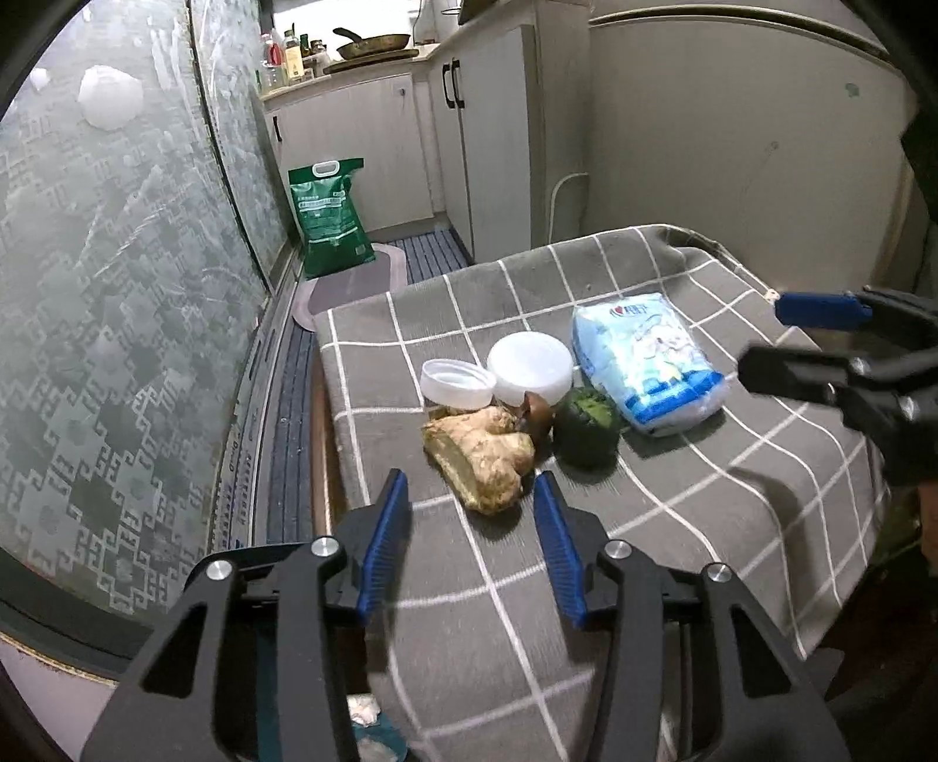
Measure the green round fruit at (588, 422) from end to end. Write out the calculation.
Actual size ≈ 3.1 cm
Endpoints: (581, 470), (593, 389)
Size in pixels = √((593 − 581)² + (470 − 389)²) = 82 px
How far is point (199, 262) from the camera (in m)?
0.536
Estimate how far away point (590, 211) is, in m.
0.459
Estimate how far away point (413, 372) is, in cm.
16.4
